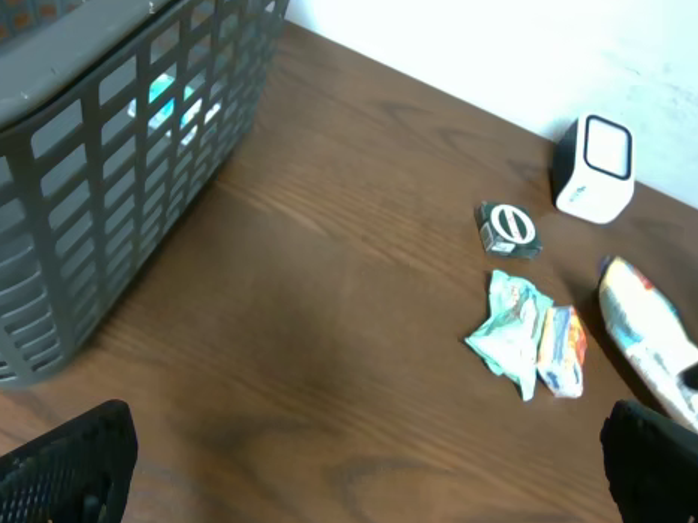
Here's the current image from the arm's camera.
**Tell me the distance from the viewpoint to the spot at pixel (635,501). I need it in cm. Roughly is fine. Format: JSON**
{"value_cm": 8}

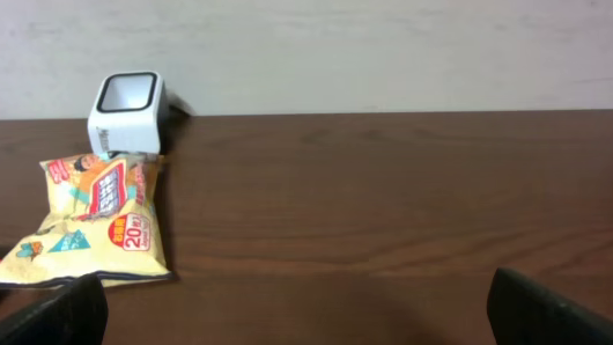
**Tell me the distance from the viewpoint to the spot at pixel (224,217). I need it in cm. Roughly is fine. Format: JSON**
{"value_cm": 38}

